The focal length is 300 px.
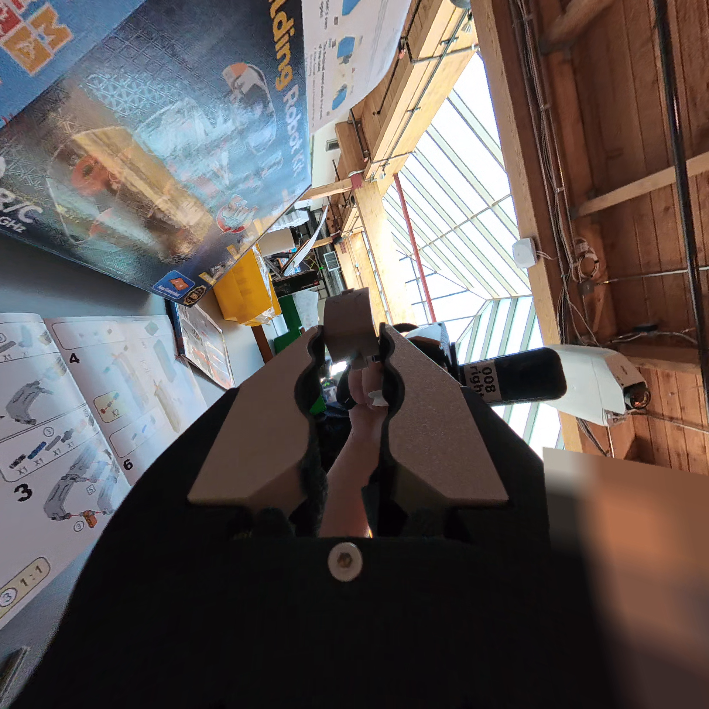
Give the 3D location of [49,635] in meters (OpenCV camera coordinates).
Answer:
(-0.141, 0.130, 0.138)

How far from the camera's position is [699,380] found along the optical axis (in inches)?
86.94

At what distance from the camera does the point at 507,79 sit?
7.485ft

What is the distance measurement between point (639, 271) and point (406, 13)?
2965 mm

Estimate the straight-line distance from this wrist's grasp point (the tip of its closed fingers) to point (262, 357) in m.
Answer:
0.843

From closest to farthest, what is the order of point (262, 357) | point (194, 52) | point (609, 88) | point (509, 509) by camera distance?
point (509, 509), point (194, 52), point (262, 357), point (609, 88)

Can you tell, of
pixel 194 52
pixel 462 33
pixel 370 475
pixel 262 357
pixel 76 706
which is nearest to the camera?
pixel 76 706

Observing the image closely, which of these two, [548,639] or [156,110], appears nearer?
[548,639]

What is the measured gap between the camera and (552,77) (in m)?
2.328

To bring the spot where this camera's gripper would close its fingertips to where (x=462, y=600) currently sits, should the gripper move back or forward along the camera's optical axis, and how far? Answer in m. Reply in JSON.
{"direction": "back", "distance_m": 0.107}

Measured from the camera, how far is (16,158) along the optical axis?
0.133 metres

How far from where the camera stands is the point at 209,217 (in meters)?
0.266

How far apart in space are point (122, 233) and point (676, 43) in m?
3.156

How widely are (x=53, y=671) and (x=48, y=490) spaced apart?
5.85 inches

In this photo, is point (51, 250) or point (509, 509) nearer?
point (509, 509)

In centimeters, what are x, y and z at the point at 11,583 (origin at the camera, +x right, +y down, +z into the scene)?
(-14.2, 9.5, 12.4)

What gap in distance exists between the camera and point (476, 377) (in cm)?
28.6

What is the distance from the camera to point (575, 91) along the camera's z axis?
7.755 ft

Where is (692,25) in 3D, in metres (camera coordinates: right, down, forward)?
(1.925, -1.872, 1.694)

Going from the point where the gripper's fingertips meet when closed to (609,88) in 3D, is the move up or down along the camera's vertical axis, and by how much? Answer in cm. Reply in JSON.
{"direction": "up", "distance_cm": 192.2}

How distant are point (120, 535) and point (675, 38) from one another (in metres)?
3.242

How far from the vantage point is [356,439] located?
0.336 m

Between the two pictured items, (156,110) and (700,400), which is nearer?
(156,110)

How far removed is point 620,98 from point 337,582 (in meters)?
3.374

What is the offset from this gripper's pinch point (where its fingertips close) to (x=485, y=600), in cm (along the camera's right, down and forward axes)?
(2.1, 5.2, -10.7)

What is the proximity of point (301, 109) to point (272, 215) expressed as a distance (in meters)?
0.119

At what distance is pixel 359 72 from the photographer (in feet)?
1.343
